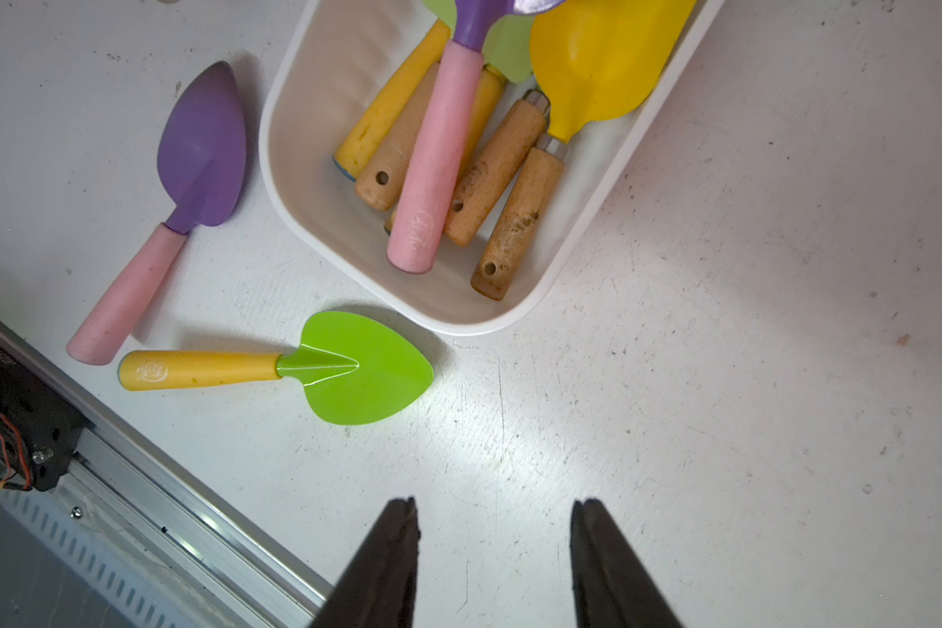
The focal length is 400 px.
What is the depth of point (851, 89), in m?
0.208
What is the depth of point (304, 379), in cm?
27.7
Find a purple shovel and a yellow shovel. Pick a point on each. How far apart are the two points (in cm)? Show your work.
Purple shovel: at (204, 136), depth ~ 27.2 cm
Yellow shovel: at (603, 41), depth ~ 20.5 cm
Offset across the image ~ 25.3 cm
Depth offset = 27.2 - 20.5 = 6.7 cm
Distance = sqrt(offset across the image**2 + depth offset**2) = sqrt(25.3**2 + 6.7**2) = 26.2 cm
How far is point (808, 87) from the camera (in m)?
0.212
